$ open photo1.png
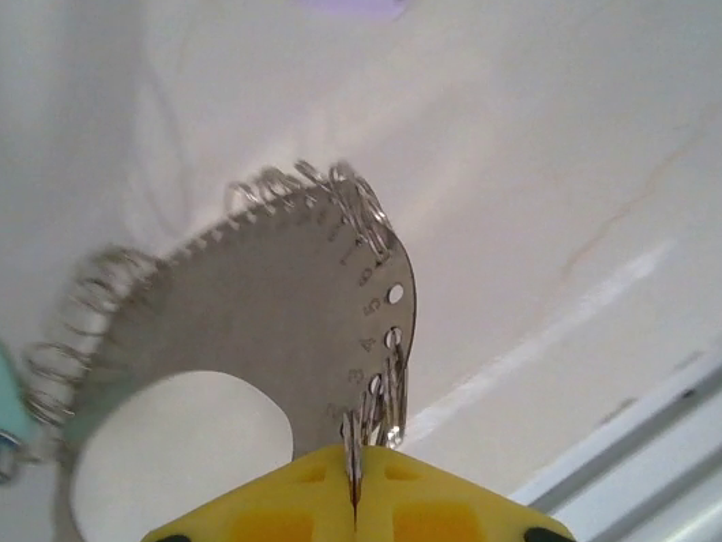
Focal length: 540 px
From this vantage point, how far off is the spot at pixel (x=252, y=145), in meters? 0.216 metres.
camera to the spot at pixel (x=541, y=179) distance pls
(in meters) 0.224 metres.
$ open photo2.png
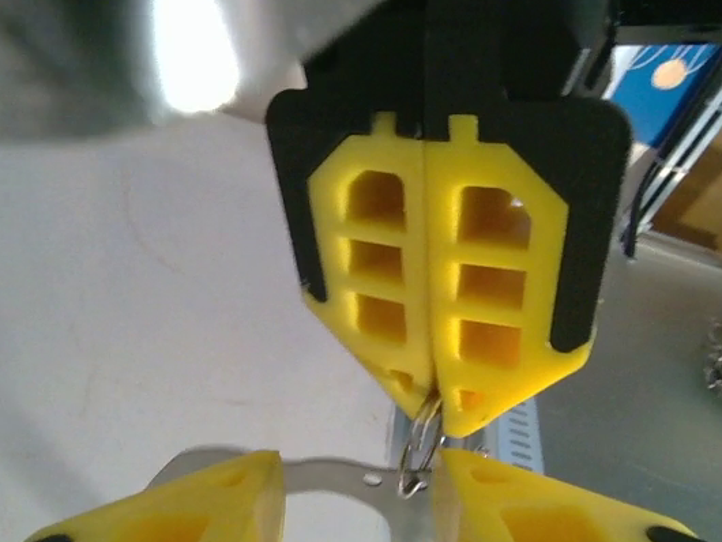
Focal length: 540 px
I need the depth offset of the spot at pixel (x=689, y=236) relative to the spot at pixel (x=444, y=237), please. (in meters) 0.920 metres.
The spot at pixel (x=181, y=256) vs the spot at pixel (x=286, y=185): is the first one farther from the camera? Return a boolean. True
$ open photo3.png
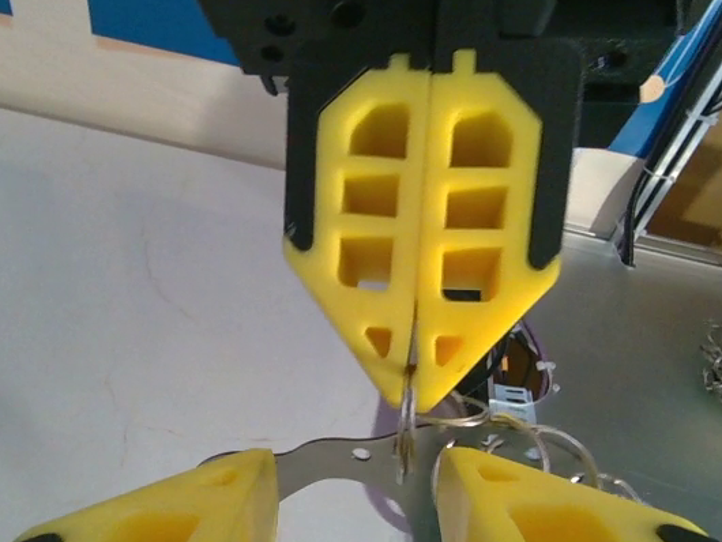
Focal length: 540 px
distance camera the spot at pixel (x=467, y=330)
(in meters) 0.098 metres.
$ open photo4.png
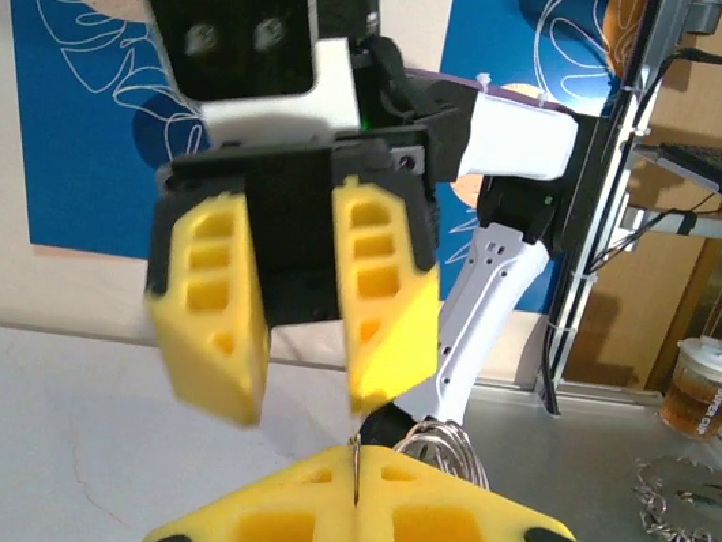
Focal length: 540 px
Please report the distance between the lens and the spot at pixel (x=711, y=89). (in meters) 0.891 metres.
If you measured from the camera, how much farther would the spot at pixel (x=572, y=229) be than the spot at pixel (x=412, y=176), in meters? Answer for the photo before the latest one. 0.690 metres.
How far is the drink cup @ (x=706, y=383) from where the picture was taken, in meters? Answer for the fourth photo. 0.751 metres.
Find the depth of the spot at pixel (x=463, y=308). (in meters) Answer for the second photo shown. 0.086 metres.
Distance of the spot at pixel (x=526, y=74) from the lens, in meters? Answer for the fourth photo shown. 0.690 metres.
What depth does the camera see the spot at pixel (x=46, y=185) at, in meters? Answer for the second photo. 0.526 metres.
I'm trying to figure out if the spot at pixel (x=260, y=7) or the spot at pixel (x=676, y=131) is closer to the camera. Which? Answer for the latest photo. The spot at pixel (x=260, y=7).
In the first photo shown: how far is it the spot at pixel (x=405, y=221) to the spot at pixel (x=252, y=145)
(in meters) 0.069 metres.
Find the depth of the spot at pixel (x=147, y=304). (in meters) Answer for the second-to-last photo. 0.538 metres.
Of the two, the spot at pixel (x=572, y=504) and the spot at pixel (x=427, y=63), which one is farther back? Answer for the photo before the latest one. The spot at pixel (x=427, y=63).
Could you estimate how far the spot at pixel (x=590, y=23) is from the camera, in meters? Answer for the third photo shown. 0.115 metres.
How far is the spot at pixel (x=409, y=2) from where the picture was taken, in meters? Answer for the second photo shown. 0.069 metres.
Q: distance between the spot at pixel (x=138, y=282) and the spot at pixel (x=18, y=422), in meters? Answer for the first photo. 0.076 metres.
